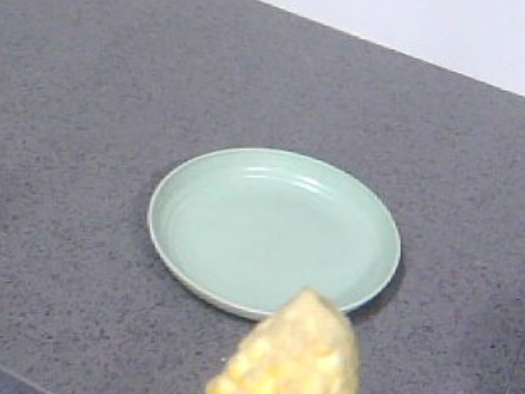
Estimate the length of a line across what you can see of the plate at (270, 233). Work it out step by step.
Actual size ≈ 19.6 cm
Edge pixels: (152, 233), (398, 233)
Apparent size = 398 - 152 = 246 px
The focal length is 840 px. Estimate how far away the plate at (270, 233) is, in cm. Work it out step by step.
Depth = focal length · actual size / apparent size = 840 · 19.6 / 246 = 66.9 cm
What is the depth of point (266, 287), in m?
0.633
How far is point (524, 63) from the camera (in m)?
0.892
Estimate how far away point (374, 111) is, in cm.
84.6
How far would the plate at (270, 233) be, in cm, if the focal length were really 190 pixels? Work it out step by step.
Depth = focal length · actual size / apparent size = 190 · 19.6 / 246 = 15.1 cm
